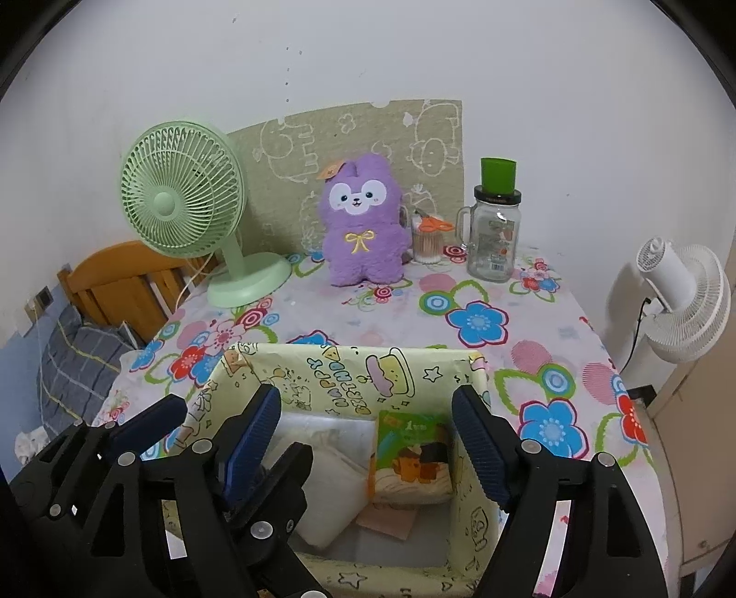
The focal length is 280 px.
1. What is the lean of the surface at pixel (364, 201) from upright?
Around 45 degrees.
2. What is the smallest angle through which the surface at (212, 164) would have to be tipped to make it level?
Around 88 degrees.
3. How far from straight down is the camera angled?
Around 55 degrees.
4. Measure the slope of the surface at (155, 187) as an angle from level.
Around 74 degrees.
